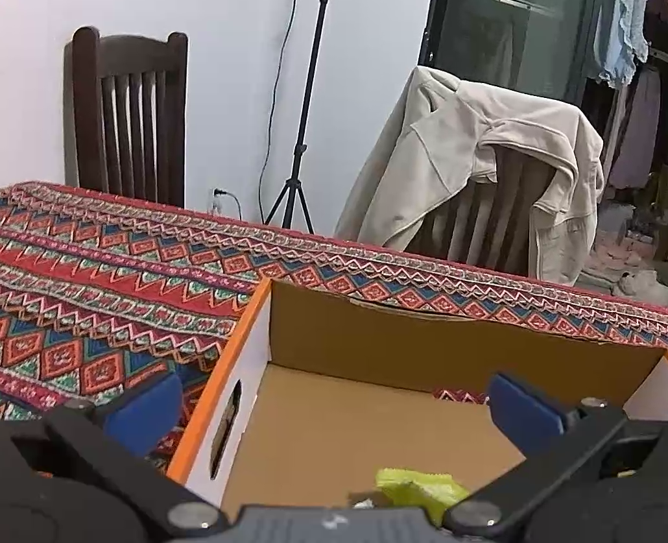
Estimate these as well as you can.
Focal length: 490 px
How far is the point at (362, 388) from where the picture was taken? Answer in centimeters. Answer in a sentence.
The point at (362, 388) appears at a camera distance of 34.9 cm.

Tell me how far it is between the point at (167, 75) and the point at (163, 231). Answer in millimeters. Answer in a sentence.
The point at (167, 75) and the point at (163, 231) sit about 593 mm from each other.

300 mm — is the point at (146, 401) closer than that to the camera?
yes

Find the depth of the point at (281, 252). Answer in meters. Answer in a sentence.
Measured from the camera, the point at (281, 252) is 0.543 m away.

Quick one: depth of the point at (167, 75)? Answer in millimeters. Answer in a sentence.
In camera coordinates, the point at (167, 75) has a depth of 960 mm.

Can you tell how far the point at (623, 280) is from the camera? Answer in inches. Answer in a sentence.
The point at (623, 280) lies at roughly 99.3 in from the camera.

